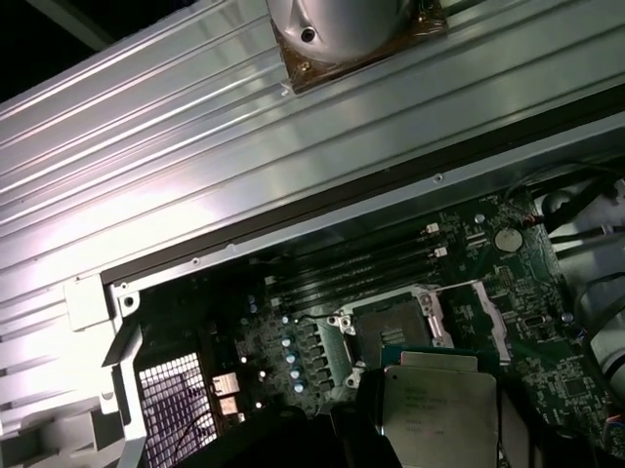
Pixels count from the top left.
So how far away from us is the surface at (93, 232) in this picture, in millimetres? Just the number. 465
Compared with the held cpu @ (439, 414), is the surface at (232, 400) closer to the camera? No.
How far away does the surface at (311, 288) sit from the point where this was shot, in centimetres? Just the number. 35.4
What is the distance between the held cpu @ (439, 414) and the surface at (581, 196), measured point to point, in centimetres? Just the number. 23.9
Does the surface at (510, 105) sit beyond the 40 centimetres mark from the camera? No.
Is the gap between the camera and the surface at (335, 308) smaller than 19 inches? Yes.
